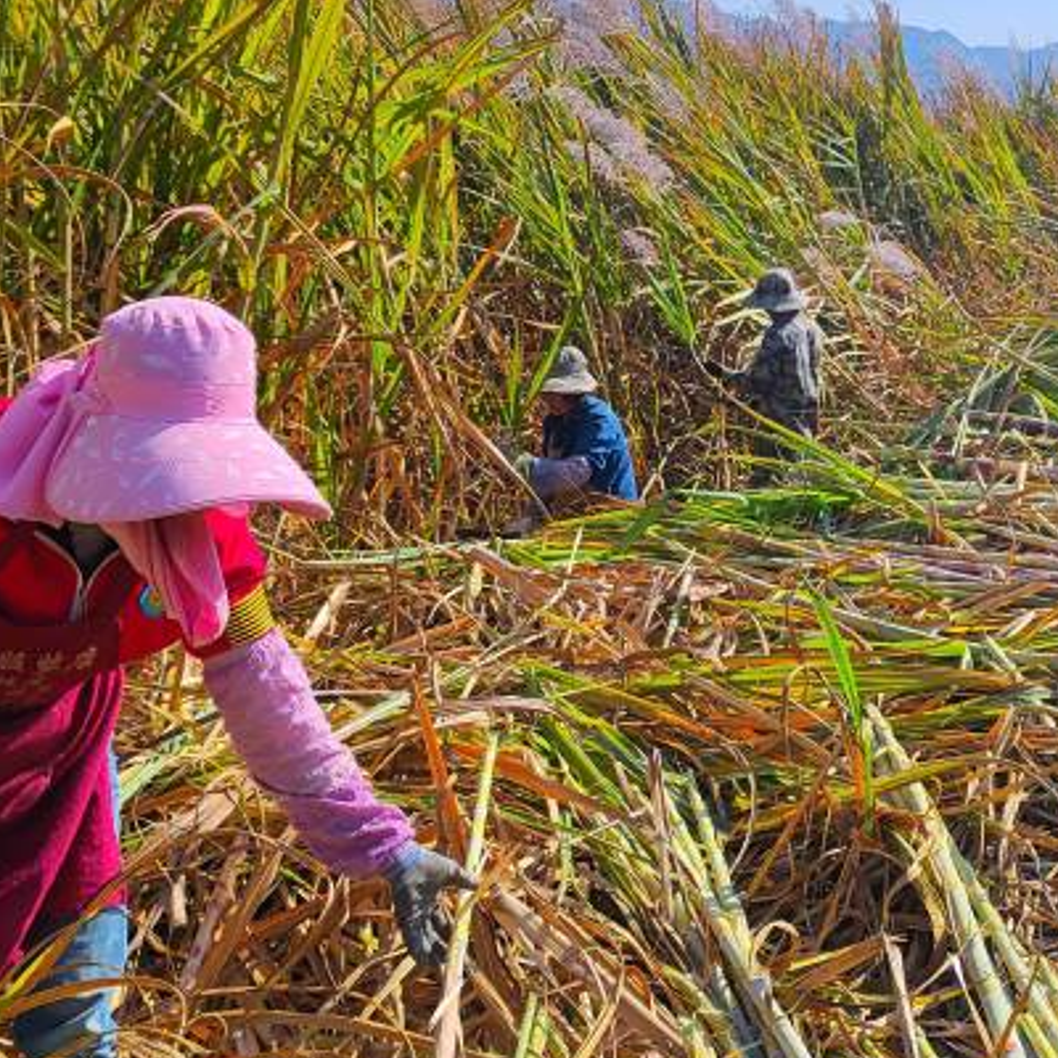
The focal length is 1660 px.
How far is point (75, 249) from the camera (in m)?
2.58
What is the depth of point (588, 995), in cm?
220.2
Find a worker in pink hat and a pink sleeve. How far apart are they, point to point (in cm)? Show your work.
Worker in pink hat: pixel (25, 704), depth ~ 189.9 cm
Pink sleeve: pixel (302, 757), depth ~ 200.5 cm
Offset across the image ~ 30.2 cm
Depth offset = 200.5 - 189.9 = 10.6 cm
Total distance = sqrt(offset across the image**2 + depth offset**2) = sqrt(30.2**2 + 10.6**2) = 32.0 cm
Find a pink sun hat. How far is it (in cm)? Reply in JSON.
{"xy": [141, 427], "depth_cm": 167.1}
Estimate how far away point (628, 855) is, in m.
2.45
